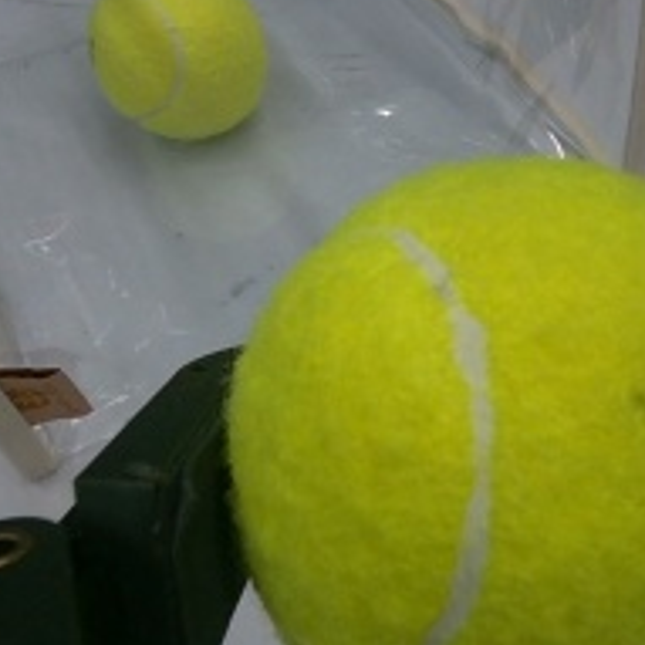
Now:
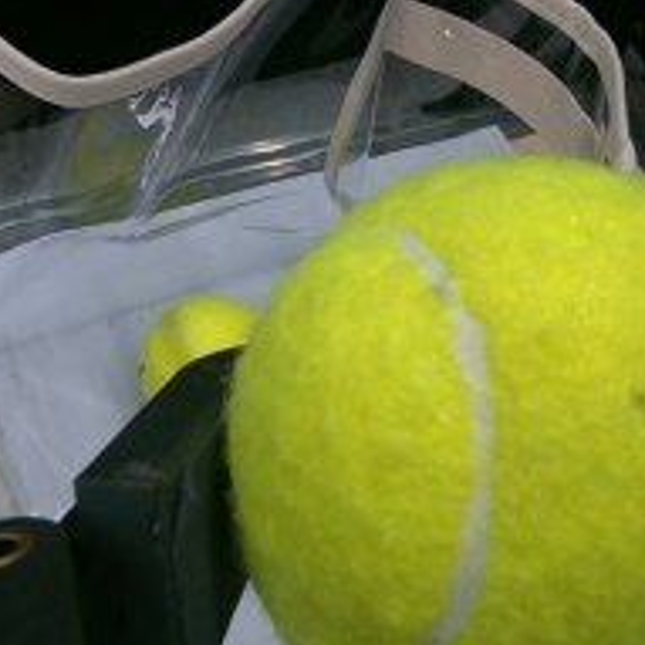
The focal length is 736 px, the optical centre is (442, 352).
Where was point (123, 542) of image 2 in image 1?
on the gripper
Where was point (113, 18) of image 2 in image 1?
out of view
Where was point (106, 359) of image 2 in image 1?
[65, 88]
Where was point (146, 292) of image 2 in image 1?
hidden
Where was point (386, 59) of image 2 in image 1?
out of view
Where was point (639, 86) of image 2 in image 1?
out of view
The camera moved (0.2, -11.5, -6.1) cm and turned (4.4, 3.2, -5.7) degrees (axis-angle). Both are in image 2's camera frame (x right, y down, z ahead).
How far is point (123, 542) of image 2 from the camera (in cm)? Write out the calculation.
In image 1: it moves with the camera, so can't triangulate
Depth ≈ 6.7 cm
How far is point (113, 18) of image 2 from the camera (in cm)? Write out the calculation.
In image 1: out of view, so can't triangulate
Depth ≈ 97.1 cm
